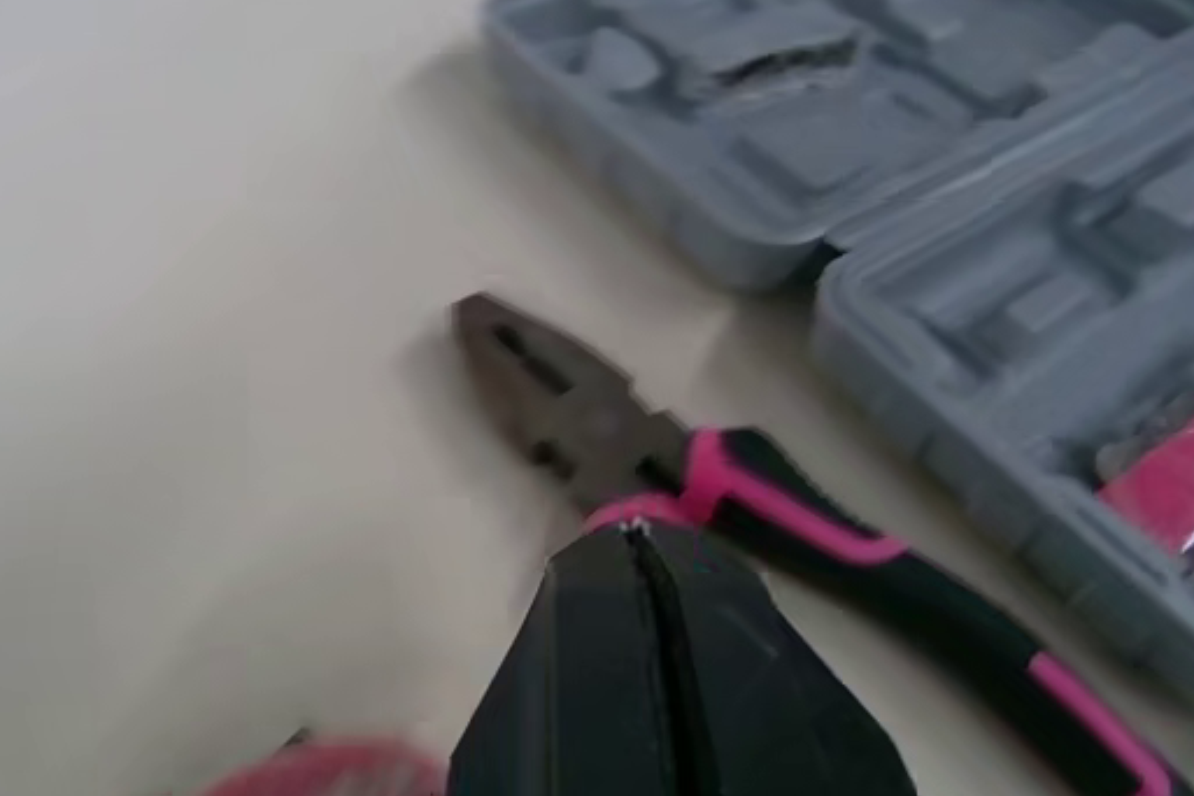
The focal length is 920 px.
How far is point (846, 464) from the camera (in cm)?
18.6
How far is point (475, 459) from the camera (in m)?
0.183
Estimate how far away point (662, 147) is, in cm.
21.9
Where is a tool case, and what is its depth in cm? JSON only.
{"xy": [955, 112], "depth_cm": 25.1}
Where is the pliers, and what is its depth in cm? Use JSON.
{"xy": [562, 403], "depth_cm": 17.9}
